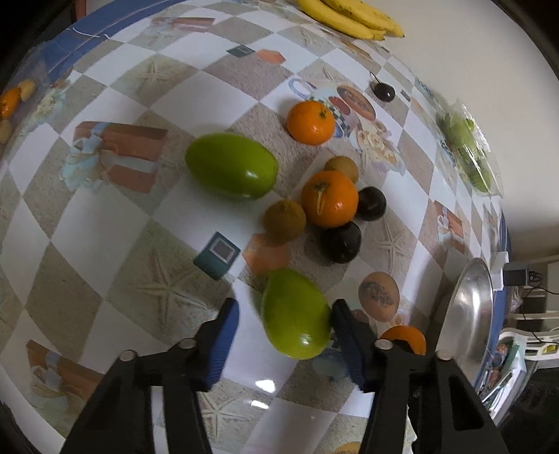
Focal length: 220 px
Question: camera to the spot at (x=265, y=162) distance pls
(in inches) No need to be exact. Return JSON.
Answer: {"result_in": 4}

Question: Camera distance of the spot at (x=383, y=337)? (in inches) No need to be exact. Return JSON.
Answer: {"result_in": 5}

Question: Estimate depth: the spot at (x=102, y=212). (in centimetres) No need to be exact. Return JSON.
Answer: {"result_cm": 10}

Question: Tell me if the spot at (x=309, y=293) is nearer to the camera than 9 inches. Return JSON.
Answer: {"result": true}

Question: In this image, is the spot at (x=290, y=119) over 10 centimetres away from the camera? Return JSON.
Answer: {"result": true}

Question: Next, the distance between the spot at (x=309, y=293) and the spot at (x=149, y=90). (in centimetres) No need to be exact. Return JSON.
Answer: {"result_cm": 20}

